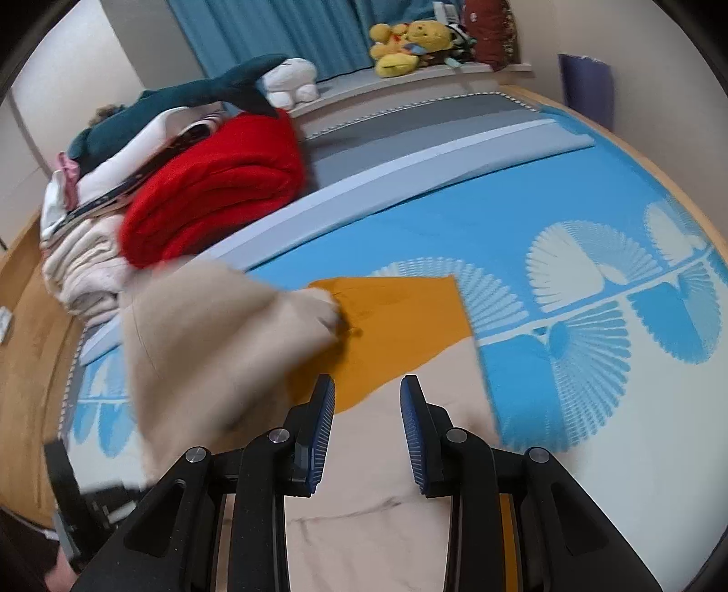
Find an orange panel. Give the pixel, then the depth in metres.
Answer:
[391, 328], 0.346 metres

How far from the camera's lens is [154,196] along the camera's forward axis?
1.572 feet

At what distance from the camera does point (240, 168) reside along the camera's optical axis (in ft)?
1.68

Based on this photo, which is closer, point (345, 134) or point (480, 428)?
point (480, 428)

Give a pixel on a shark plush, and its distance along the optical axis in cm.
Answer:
(204,91), 50.0 cm

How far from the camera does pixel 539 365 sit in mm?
274

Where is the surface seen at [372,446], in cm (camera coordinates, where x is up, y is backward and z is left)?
(-14.9, -28.3, -0.8)

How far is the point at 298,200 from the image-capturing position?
2.030 feet

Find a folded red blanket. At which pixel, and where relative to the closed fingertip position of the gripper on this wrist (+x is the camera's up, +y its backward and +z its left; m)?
(218, 195), offset (0.299, -0.420, 0.340)

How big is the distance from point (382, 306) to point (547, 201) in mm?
365

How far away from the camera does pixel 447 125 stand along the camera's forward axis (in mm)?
686

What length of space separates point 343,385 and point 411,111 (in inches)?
37.70

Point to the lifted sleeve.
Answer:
[204, 355]

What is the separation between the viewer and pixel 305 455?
0.07 m

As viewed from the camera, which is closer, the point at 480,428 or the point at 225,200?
the point at 480,428

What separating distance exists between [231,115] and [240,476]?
95.6 cm

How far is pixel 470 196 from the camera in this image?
1.552 ft

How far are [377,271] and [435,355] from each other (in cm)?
18.5

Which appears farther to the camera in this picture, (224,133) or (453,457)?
(224,133)

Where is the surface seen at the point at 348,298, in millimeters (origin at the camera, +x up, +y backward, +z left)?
(14, -396, 23)

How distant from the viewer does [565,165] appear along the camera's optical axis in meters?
0.45
